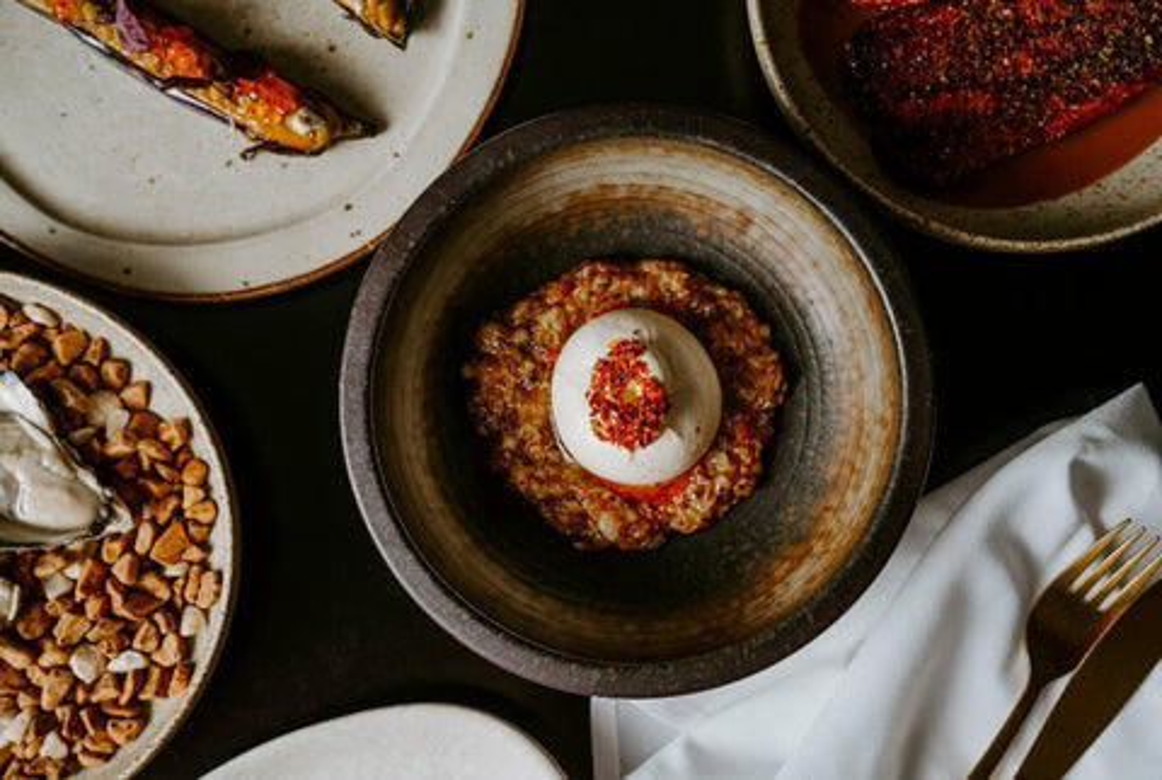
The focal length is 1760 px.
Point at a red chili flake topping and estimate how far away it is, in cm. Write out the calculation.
Location: (625, 398)
Edge pixels: (618, 340), (633, 449)
Apparent span = √((633 − 618)² + (449 − 340)²) = 110 px
Physical span ≈ 4.1 cm
Depth = focal length × physical span / apparent span = 1760 × 4.1 / 110 = 65.6 cm
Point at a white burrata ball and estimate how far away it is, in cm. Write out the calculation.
Location: (659, 364)
Edge pixels: (596, 318), (676, 475)
Apparent span = √((676 − 596)² + (475 − 318)²) = 176 px
Physical span ≈ 6.7 cm
Depth = focal length × physical span / apparent span = 1760 × 6.7 / 176 = 67.0 cm
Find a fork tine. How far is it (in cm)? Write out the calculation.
Location: (1112, 563)
Edge pixels: (1078, 592), (1143, 531)
Apparent span = √((1143 − 1078)² + (592 − 531)²) = 89 px
Physical span ≈ 3.6 cm
Depth = focal length × physical span / apparent span = 1760 × 3.6 / 89 = 71.2 cm
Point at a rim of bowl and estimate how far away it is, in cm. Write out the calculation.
Location: (417, 241)
Edge pixels: (553, 686), (703, 110)
Apparent span = √((703 − 553)² + (686 − 110)²) = 595 px
Physical span ≈ 21.5 cm
Depth = focal length × physical span / apparent span = 1760 × 21.5 / 595 = 63.6 cm
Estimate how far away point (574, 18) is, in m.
0.745
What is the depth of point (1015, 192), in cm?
73.2
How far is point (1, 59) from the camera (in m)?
0.740
